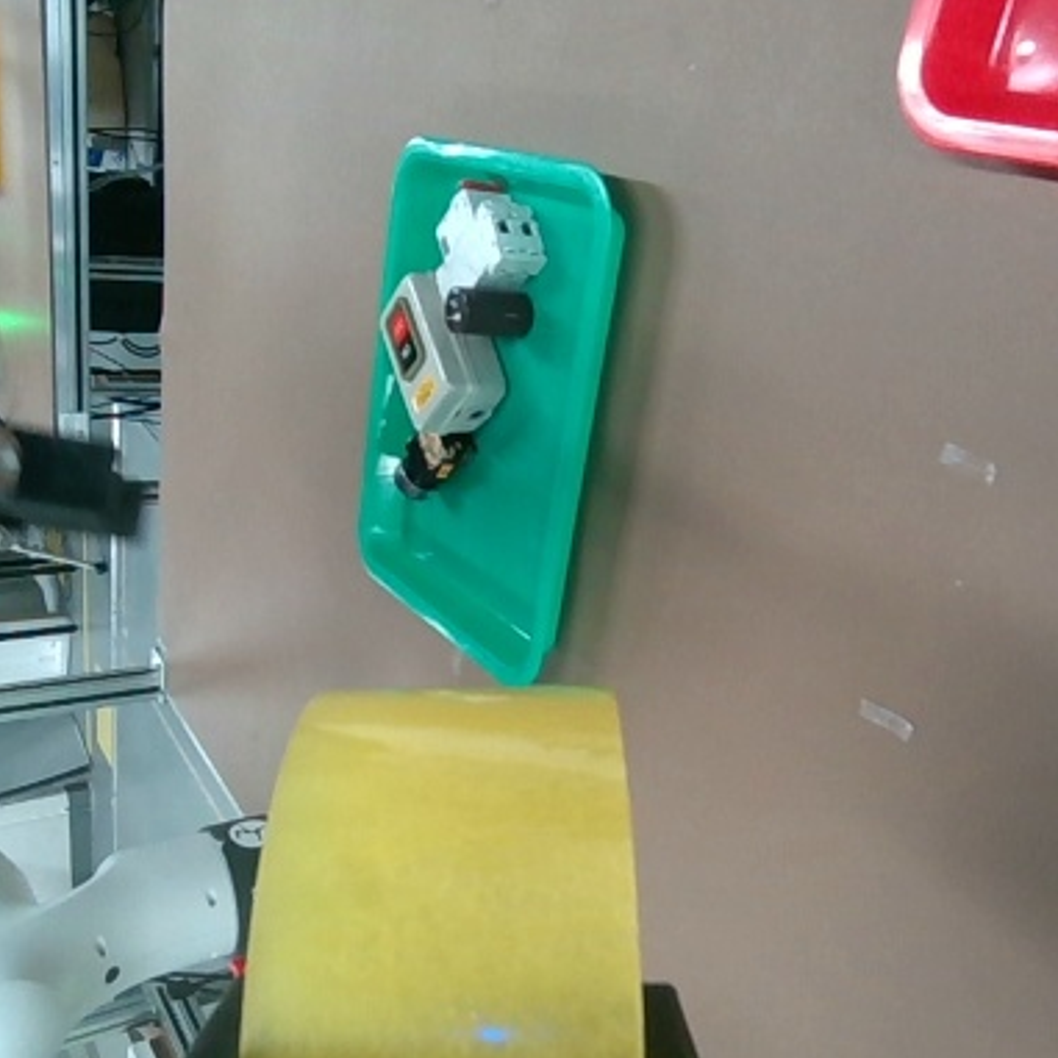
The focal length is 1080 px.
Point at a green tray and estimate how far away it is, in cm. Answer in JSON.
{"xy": [476, 556], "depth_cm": 79.8}
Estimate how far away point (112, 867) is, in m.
0.89
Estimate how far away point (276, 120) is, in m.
1.01
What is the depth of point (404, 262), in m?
0.80
